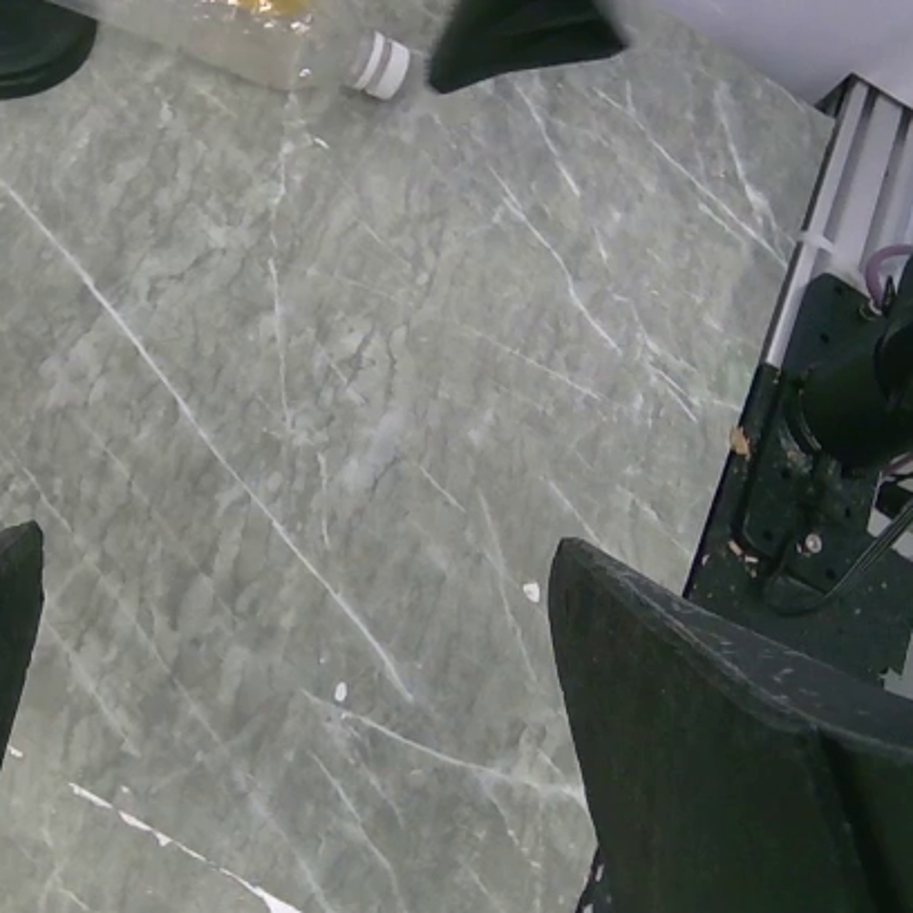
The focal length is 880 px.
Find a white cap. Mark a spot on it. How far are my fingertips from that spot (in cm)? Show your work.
Where the fingertips would meet: pixel (295, 555), depth: about 14.9 cm
White cap: pixel (390, 59), depth: about 47.2 cm
Ahead = object depth - fingertip depth = 47.2 - 14.9 = 32.3 cm
Right of the fingertips: about 3.8 cm
Down from the fingertips: about -23.0 cm
Distance = sqrt(ahead^2 + right^2 + down^2) = sqrt(32.3^2 + 3.8^2 + (-23.0)^2) = 39.8 cm
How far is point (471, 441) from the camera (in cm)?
43.8
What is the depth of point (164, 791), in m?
0.348
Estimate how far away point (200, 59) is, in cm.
47.9
